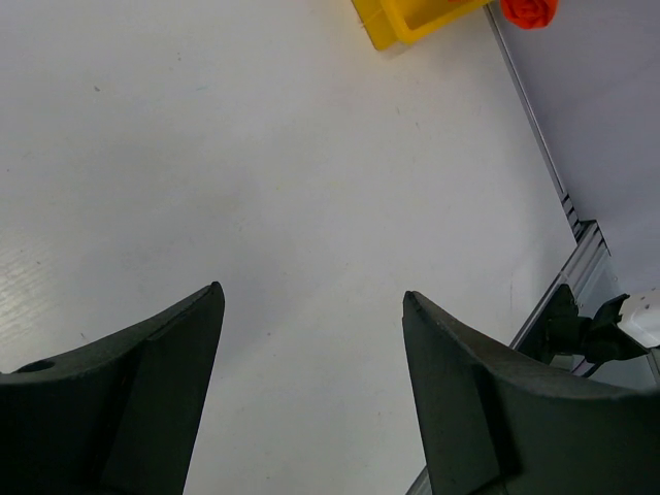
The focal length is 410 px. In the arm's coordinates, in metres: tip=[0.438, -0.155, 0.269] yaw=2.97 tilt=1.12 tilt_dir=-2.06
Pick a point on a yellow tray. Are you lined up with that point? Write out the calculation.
Yellow tray: at (390, 21)
Spot straight below the gripper: (170, 302)
Offset right in the image ≈ 0.209 m
Offset up in the image ≈ 0.329 m
Image right, in the arm's axes = (cos(yaw), sin(yaw)) = (cos(2.97), sin(2.97)) = (-0.985, 0.171)
Image up, in the arm's axes = (-sin(yaw), cos(yaw)) = (-0.171, -0.985)
Move = offset right * image right + offset up * image up = 0.209 * (-0.985, 0.171) + 0.329 * (-0.171, -0.985) = (-0.262, -0.288) m
New position = tip + move = (0.438, -0.155) + (-0.262, -0.288) = (0.176, -0.443) m
Length of the move = sqrt((-0.262)^2 + (-0.288)^2) = 0.389 m
Lined up (within 0.02 m)? 0.389 >= 0.02, so no
